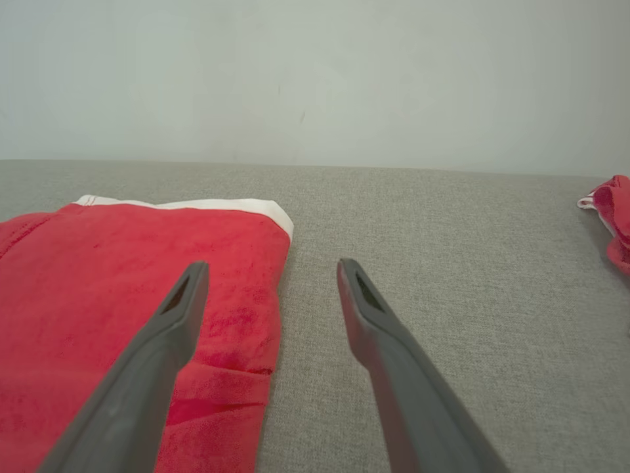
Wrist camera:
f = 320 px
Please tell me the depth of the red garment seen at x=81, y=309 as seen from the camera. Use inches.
Approximately 5.5 inches.
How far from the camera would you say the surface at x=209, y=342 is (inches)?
Approximately 5.5 inches.
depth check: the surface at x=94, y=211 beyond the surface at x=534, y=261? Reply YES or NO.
NO.
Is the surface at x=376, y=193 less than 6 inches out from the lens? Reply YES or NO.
NO.
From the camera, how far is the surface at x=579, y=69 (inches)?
Approximately 16.1 inches.
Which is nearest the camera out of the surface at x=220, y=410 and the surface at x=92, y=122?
The surface at x=220, y=410.
